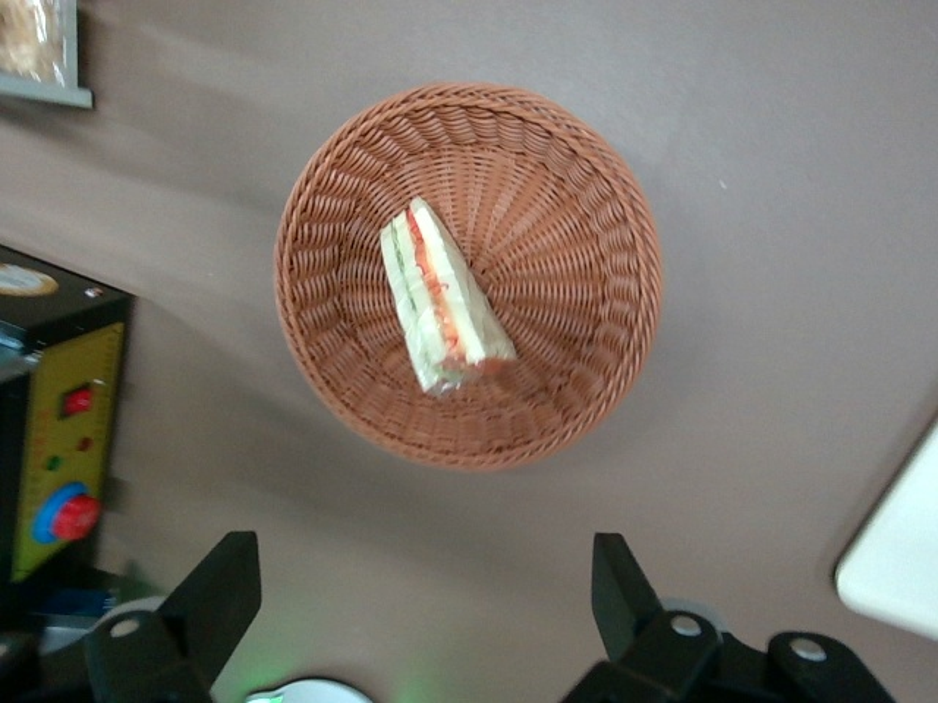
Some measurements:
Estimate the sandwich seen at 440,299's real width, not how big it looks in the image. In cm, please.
Somewhere near 6.4 cm.

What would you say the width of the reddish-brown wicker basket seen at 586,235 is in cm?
28.9 cm wide.

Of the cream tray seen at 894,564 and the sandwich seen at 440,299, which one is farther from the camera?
The cream tray lies farther out.

